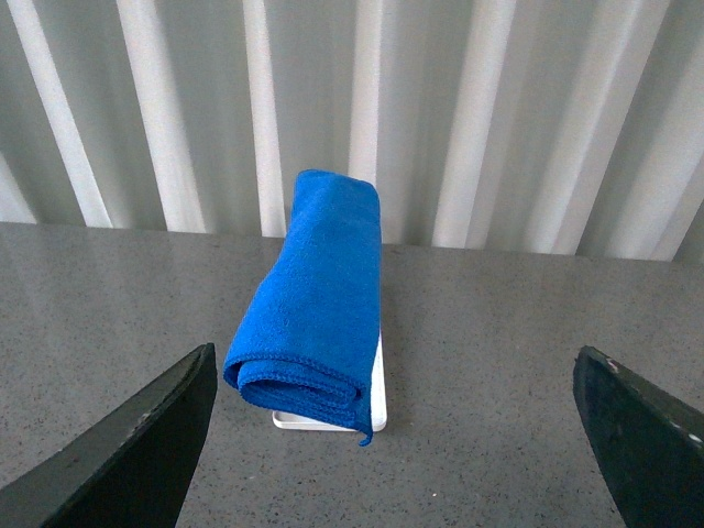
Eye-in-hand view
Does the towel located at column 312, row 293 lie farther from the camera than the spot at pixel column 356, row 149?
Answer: No
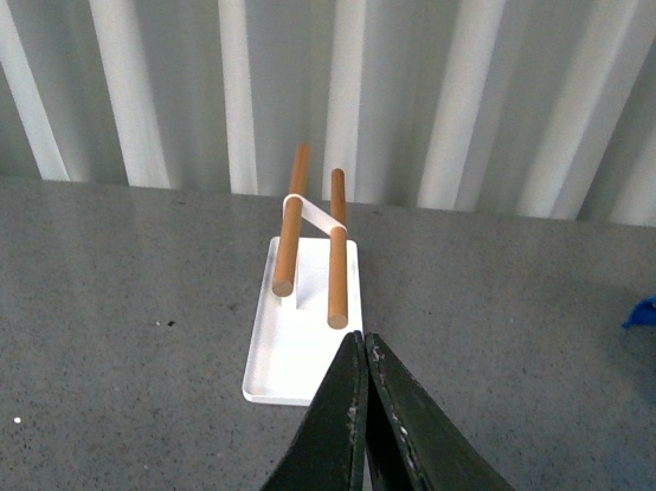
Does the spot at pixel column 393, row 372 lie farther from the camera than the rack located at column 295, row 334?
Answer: No
